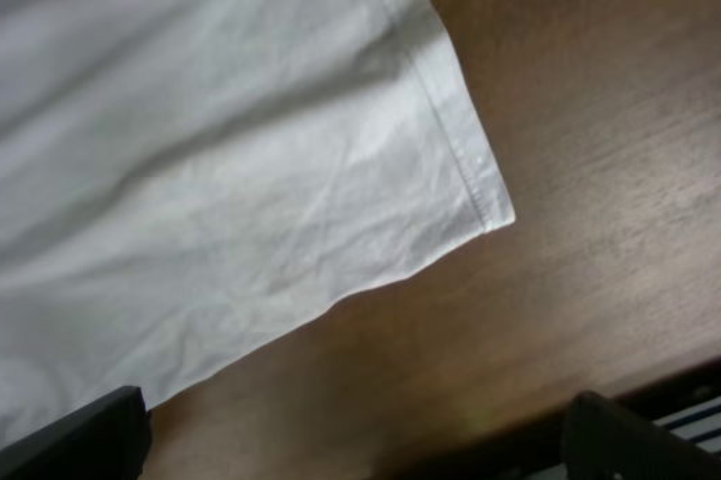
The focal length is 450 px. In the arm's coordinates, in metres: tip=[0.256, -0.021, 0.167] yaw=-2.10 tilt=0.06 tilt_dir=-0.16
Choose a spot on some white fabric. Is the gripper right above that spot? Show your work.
White fabric: pixel (204, 161)
Going straight down, the gripper lands at: (364, 194)
Offset right in the picture ~ -0.093 m
Offset up in the picture ~ 0.020 m
Picture right, in the arm's axes = (cos(yaw), sin(yaw)) = (cos(-2.10), sin(-2.10)) = (-0.505, -0.863)
Picture up, in the arm's axes = (-sin(yaw), cos(yaw)) = (0.863, -0.505)
Move = offset right * picture right + offset up * picture up = -0.093 * (-0.505, -0.863) + 0.020 * (0.863, -0.505) = (0.064, 0.070) m
New position = tip + move = (0.256, -0.021) + (0.064, 0.070) = (0.320, 0.049) m
Length of the move = sqrt(0.064**2 + 0.070**2) = 0.095 m
Lined up (within 0.02 m)? 0.095 >= 0.02, so no
